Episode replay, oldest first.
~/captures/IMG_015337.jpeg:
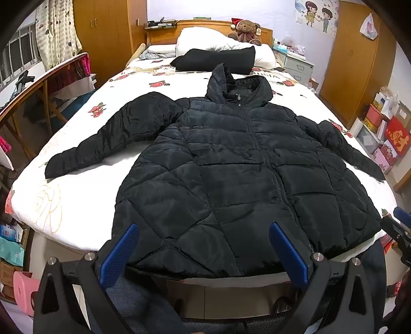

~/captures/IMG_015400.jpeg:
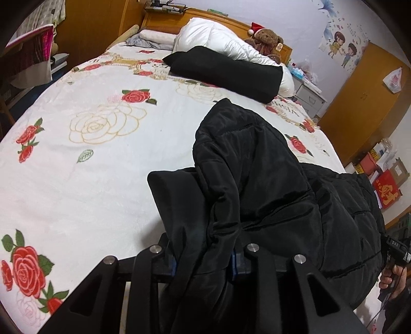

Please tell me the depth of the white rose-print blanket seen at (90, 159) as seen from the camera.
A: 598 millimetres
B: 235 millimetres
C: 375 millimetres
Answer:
B
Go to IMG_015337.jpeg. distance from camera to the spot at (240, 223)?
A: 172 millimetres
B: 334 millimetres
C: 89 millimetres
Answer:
A
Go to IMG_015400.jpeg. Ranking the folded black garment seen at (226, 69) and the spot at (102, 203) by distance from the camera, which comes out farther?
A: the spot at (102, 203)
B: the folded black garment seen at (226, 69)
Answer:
B
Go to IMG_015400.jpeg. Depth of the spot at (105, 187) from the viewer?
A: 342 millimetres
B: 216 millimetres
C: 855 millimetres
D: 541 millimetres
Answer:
B
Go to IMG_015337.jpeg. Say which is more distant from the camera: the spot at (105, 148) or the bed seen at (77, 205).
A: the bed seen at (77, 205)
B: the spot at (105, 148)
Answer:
B
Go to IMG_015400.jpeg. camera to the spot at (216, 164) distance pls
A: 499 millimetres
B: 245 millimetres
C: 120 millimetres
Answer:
C
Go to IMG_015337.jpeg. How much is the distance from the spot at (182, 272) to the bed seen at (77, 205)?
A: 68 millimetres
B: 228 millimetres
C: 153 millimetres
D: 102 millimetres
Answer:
B
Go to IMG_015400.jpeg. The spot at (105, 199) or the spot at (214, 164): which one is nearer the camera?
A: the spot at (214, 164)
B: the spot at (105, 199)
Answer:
A
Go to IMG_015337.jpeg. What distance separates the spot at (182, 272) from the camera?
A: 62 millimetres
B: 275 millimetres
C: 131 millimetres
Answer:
C
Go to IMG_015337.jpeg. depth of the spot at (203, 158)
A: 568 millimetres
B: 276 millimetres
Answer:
B
